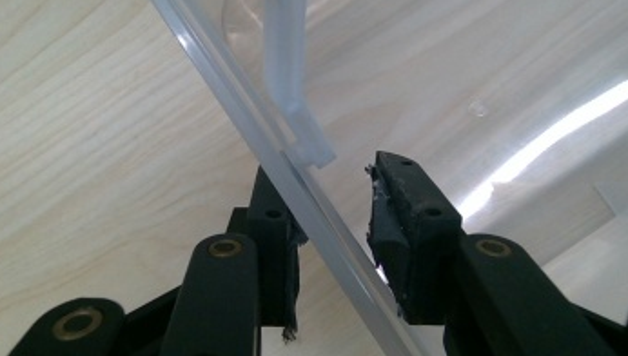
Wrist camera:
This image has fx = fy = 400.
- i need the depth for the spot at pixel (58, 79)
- about 6.7 inches
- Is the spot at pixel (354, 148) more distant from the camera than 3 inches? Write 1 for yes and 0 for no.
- 1
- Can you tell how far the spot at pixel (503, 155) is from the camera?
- about 6.6 inches
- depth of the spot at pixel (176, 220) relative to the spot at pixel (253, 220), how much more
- about 3.5 inches
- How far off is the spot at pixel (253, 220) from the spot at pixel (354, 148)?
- about 3.7 inches
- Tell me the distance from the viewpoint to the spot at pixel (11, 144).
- about 6.7 inches
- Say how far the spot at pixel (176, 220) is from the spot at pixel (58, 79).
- about 3.3 inches
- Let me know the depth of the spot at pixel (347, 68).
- about 6.7 inches
